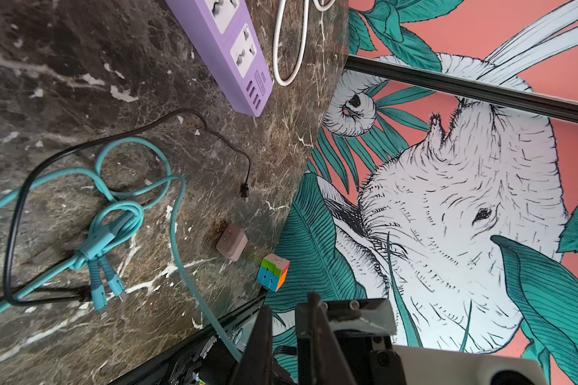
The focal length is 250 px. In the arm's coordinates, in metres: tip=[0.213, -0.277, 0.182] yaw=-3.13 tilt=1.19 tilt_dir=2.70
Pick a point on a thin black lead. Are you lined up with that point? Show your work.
Thin black lead: pixel (14, 230)
Spot straight below the gripper: (16, 175)
Offset right in the picture ≈ -0.020 m
Offset up in the picture ≈ -0.012 m
Picture right, in the arm's axes = (cos(yaw), sin(yaw)) = (cos(-3.13), sin(-3.13)) = (-1.000, -0.012)
Picture up, in the arm's axes = (-sin(yaw), cos(yaw)) = (0.012, -1.000)
Move = offset right × picture right + offset up × picture up = -0.020 × (-1.000, -0.012) + (-0.012) × (0.012, -1.000) = (0.020, 0.012) m
Goal = tip + move = (0.213, -0.277) + (0.020, 0.012) = (0.233, -0.265) m
Length of the move = √(0.020² + 0.012²) = 0.023 m
Lined up (within 0.02 m)? 0.023 ≥ 0.02, so no
